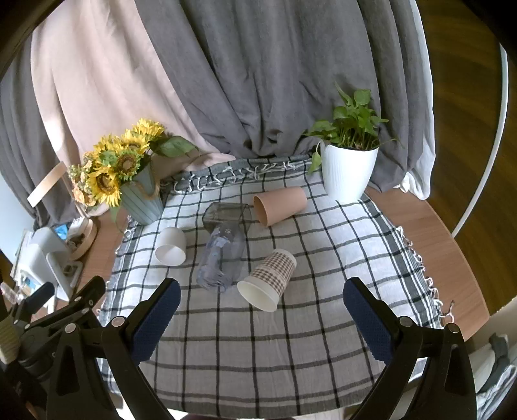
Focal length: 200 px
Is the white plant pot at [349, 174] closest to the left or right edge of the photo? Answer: right
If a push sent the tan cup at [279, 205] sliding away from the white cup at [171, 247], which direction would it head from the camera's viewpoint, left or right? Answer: right
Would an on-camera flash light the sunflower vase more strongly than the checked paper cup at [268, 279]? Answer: no
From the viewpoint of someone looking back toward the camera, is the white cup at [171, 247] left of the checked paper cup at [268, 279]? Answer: no
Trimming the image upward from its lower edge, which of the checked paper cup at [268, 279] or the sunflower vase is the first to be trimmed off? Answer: the checked paper cup
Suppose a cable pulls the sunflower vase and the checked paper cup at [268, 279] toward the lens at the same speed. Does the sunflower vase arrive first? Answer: no
